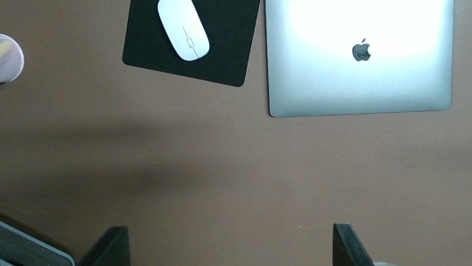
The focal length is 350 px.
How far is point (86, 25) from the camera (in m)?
0.567
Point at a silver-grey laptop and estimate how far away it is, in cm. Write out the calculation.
Pixel: (356, 48)
Edge pixels: (267, 52), (452, 44)
Size in the image = √((452 - 267)² + (52 - 44)²) = 185 px
Real size ≈ 30.2 cm
Depth = focal length × real size / size in the image = 350 × 30.2 / 185 = 57.1 cm
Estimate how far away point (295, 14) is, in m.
0.557
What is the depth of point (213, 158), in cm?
59.5
